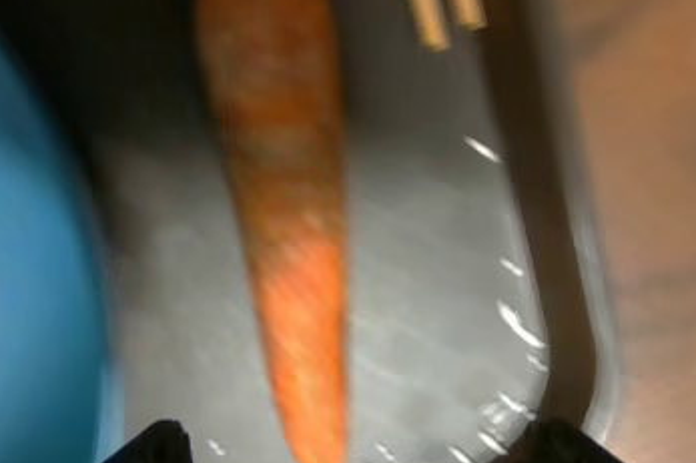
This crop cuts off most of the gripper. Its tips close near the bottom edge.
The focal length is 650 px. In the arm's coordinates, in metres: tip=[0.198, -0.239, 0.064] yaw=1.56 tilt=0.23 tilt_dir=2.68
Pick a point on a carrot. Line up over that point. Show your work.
Carrot: pixel (265, 29)
Spot straight below the gripper: (323, 295)
Offset right in the image ~ -0.012 m
Offset up in the image ~ 0.062 m
Image right, in the arm's axes = (cos(yaw), sin(yaw)) = (cos(1.56), sin(1.56)) = (0.011, 1.000)
Image up, in the arm's axes = (-sin(yaw), cos(yaw)) = (-1.000, 0.011)
Move = offset right * image right + offset up * image up = -0.012 * (0.011, 1.000) + 0.062 * (-1.000, 0.011) = (-0.062, -0.011) m
New position = tip + move = (0.198, -0.239) + (-0.062, -0.011) = (0.136, -0.250) m
Distance to move = sqrt((-0.062)**2 + (-0.011)**2) = 0.063 m
Lined up to begin with (within 0.02 m)? 0.063 >= 0.02, so no
